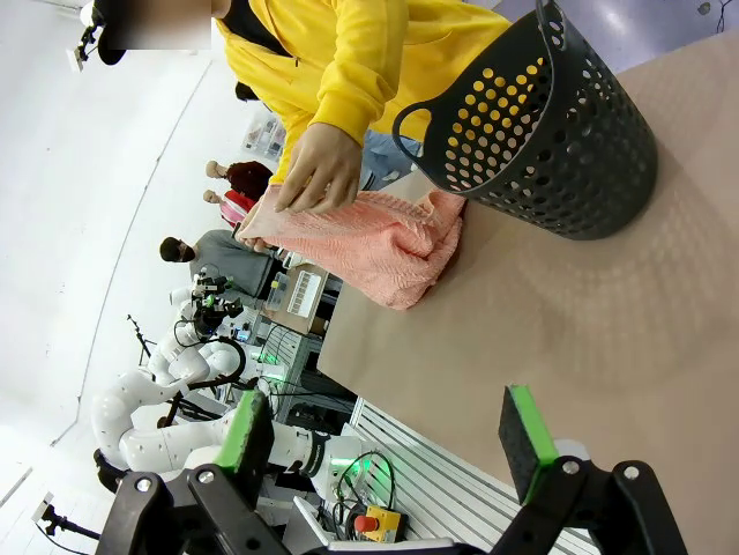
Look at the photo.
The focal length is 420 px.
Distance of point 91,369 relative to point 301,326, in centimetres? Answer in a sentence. From point 301,326 to point 91,369 it is 319.5 cm.
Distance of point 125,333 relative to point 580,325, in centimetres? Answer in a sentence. From point 580,325 to point 125,333 it is 458.8 cm.
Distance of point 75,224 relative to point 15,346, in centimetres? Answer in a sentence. From point 15,346 to point 75,224 it is 158.9 cm.
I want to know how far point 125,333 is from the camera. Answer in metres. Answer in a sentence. From where the picture was taken, point 125,333 is about 3.976 m away.
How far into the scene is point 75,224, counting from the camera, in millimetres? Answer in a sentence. The estimated depth of point 75,224 from the camera is 3658 mm.
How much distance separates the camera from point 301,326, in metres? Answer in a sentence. Along the camera's viewing axis, point 301,326 is 2.270 m out.
